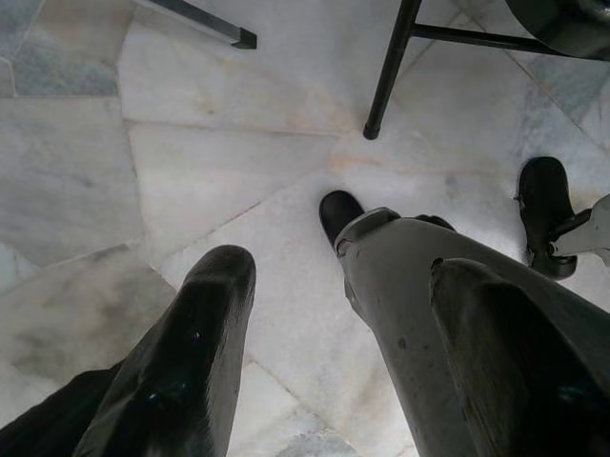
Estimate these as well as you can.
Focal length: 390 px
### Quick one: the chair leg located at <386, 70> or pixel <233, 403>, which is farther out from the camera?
The chair leg located at <386, 70>.

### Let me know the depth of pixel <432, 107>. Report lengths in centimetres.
~61.9 centimetres.

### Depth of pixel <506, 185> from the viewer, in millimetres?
~635 millimetres.

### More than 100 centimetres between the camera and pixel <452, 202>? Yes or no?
No.

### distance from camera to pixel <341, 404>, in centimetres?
~67.3 centimetres.

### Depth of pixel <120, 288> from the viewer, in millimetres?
~667 millimetres.

